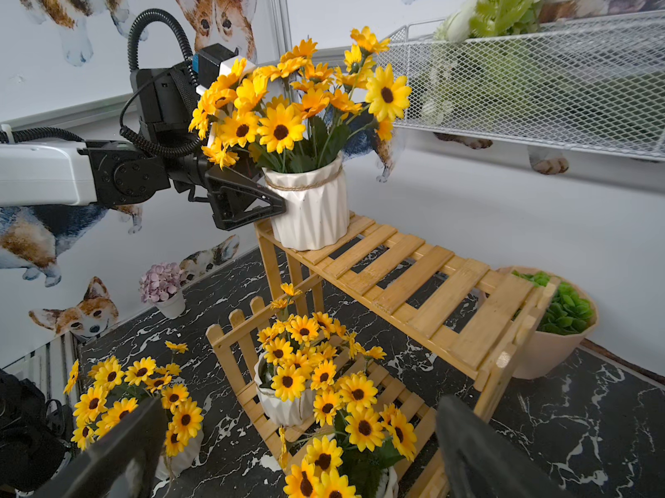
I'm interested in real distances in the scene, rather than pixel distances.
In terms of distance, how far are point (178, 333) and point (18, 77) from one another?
0.517 metres

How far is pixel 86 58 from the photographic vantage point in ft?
1.547

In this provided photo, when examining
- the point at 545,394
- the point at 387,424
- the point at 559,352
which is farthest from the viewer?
the point at 545,394

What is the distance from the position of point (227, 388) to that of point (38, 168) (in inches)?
15.87

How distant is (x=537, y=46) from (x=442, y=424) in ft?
1.242

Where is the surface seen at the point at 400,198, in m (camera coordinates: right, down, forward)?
(0.156, -0.111, 0.686)

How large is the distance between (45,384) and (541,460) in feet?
2.819

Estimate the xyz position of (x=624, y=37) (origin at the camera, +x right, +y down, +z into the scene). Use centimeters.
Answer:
(26.0, -17.8, 28.7)

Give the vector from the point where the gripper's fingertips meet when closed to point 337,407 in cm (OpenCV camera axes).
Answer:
(1.4, 10.7, 20.4)

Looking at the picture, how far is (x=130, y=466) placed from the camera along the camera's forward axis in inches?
2.69

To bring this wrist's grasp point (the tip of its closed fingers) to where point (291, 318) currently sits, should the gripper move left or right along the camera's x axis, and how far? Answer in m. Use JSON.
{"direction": "left", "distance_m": 0.045}

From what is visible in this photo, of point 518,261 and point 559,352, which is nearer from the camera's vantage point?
point 559,352

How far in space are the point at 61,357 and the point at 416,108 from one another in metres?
0.848

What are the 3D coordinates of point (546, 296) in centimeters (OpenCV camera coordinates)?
(15.2, 3.2, 22.0)

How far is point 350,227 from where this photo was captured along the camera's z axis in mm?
330

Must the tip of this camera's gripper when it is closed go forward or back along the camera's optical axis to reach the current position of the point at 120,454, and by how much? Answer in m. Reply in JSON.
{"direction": "back", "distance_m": 0.030}

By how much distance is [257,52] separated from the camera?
0.695 meters

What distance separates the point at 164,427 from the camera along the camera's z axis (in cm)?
8.7

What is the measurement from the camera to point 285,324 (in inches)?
13.80

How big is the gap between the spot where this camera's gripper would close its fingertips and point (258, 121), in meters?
0.204

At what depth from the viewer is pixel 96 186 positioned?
0.270m

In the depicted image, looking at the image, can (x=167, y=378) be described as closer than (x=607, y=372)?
Yes

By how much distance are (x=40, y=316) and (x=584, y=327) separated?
3.293 feet

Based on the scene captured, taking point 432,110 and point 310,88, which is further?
point 432,110

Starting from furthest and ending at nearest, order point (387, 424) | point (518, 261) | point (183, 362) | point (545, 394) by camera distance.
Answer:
point (518, 261) > point (183, 362) > point (545, 394) > point (387, 424)

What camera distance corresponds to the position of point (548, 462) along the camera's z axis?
39.1 centimetres

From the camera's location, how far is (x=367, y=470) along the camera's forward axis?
0.291m
